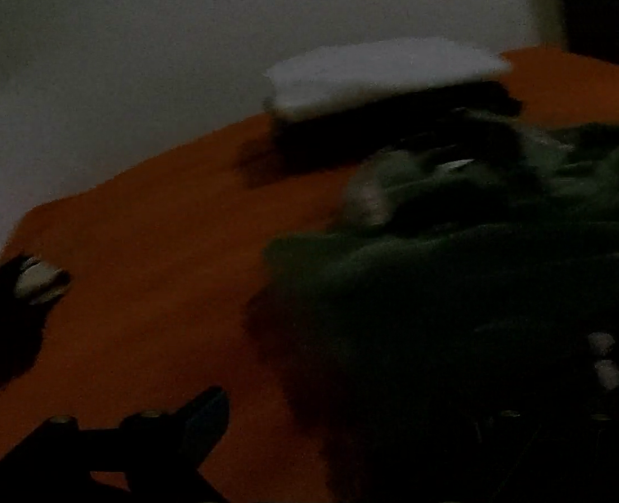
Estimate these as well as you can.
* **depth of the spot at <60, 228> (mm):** 736
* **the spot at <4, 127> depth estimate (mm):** 888
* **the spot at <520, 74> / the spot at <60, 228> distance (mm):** 984
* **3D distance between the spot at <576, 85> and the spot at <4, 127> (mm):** 1357
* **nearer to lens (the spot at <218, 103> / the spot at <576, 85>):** spot at <576, 85>
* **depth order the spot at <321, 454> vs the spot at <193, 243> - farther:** spot at <193, 243>
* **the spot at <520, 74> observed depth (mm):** 733
